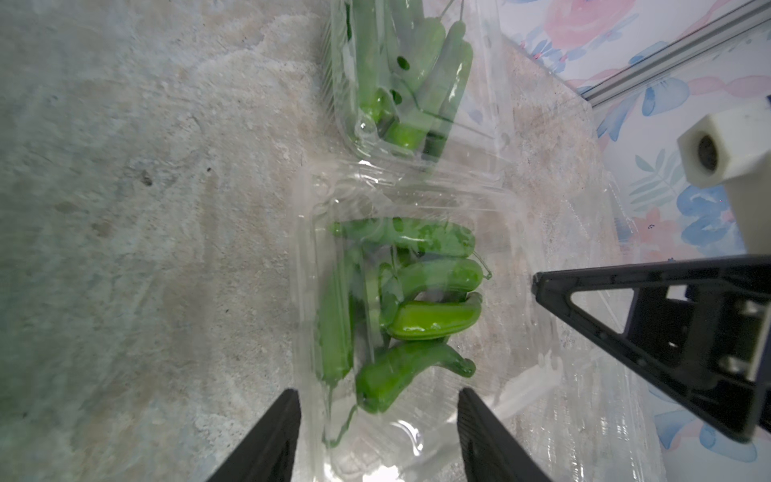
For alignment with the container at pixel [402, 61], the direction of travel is right.
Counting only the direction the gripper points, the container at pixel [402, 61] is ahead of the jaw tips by 0.099 metres.
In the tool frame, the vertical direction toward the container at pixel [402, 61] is up.
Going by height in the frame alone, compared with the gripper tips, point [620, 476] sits lower.
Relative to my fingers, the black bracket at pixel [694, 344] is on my right.
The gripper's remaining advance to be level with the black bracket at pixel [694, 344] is 0.026 metres.
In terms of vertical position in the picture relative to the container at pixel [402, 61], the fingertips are further down.
